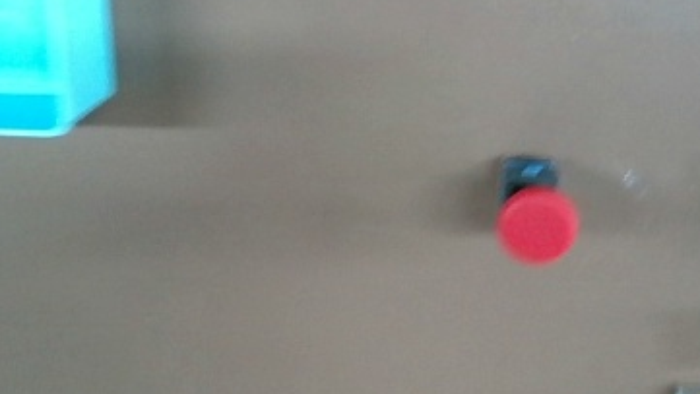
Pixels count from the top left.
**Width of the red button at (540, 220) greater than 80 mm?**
no

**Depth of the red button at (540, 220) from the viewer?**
Roughly 363 mm from the viewpoint.

